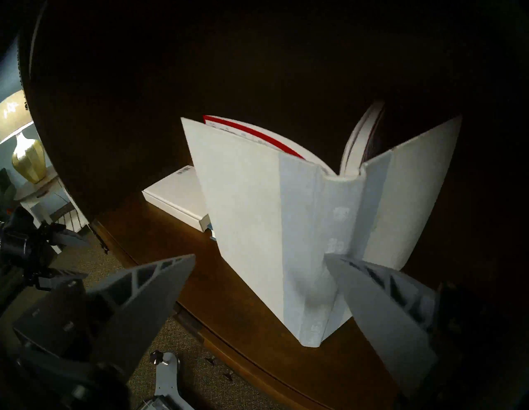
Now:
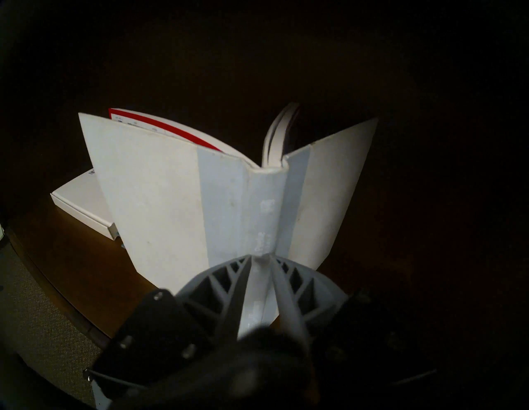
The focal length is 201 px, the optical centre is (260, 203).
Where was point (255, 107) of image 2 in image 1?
[337, 107]
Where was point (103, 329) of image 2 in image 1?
[191, 311]
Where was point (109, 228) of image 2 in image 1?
[200, 221]
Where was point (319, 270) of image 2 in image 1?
[402, 271]
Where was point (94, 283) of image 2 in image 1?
hidden
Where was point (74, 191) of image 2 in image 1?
[165, 189]
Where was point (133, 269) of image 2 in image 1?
[221, 258]
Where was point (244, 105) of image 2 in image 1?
[326, 106]
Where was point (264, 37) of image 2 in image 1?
[345, 39]
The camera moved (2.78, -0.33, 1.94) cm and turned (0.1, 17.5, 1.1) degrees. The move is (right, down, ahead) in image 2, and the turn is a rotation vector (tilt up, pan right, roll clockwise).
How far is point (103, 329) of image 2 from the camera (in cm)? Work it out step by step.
In image 1: (191, 311)
Lens distortion: too large to triangulate
Depth ≈ 21.8 cm
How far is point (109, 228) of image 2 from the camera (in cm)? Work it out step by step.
In image 1: (200, 221)
Lens distortion: too large to triangulate
Depth ≈ 32.1 cm
